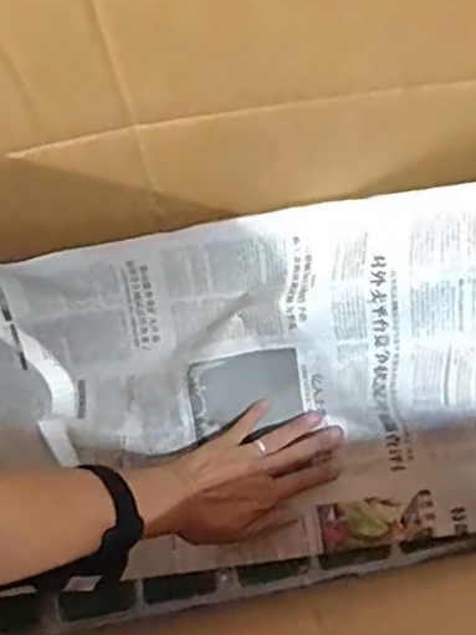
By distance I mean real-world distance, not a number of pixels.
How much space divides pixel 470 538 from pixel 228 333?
0.284 meters

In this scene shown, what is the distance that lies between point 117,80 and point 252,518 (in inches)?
13.87

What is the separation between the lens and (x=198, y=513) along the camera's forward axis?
55.8 centimetres

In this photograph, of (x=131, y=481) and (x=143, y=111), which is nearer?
(x=143, y=111)

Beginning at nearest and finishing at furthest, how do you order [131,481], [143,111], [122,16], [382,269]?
1. [122,16]
2. [143,111]
3. [131,481]
4. [382,269]

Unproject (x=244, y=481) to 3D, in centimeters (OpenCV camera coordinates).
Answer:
(0.5, 14.0, 58.8)

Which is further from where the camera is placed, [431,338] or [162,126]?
[431,338]

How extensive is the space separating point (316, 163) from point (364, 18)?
0.156m

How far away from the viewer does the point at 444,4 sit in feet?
1.362

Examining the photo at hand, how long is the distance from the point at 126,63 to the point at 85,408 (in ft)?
1.111

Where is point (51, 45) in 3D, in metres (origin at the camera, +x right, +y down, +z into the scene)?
(-0.102, -0.149, 0.403)

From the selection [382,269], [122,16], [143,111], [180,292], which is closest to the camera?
[122,16]

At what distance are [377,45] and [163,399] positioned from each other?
0.350m

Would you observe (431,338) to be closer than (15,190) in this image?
No

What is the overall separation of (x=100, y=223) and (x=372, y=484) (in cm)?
33.0

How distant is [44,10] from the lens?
1.245 ft

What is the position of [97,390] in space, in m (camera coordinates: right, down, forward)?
(-0.132, 0.070, 0.665)

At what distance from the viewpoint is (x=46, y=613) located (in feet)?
2.037

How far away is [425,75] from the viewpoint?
1.576ft

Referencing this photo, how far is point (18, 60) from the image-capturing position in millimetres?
408

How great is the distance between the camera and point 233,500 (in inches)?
22.70

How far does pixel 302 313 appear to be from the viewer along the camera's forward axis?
0.610 m

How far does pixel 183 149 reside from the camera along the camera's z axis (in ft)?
1.705
